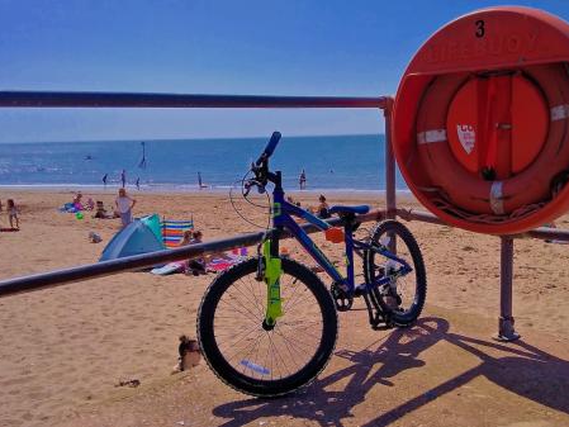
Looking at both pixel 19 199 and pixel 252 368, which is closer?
pixel 252 368

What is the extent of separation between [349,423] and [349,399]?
214 mm

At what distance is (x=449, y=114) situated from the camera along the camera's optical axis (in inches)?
117

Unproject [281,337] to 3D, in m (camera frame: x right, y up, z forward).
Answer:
(-0.01, -0.70, 3.52)

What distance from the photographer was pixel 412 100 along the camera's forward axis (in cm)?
305

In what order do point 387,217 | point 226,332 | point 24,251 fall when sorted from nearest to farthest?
point 226,332 < point 387,217 < point 24,251

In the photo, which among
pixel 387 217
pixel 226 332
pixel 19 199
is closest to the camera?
pixel 226 332

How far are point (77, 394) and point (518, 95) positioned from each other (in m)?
4.75

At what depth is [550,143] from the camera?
101 inches

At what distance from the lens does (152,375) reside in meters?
6.38

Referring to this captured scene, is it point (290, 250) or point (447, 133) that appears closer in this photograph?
point (447, 133)

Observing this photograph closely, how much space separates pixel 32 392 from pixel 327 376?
397 cm

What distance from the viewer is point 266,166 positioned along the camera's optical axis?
2.94 m

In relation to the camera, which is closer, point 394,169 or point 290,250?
point 394,169

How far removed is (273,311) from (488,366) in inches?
43.4

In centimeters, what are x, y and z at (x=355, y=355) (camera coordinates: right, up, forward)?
(37, -74, 324)

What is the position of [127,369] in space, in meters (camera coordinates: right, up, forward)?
(-1.66, -1.65, 6.69)

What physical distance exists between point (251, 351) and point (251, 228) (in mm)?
14773

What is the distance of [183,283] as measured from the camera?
10.7 metres

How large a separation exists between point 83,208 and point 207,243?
23.4 m

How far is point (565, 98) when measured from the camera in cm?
253

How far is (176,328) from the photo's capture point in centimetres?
811

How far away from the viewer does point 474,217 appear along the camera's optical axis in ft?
9.17
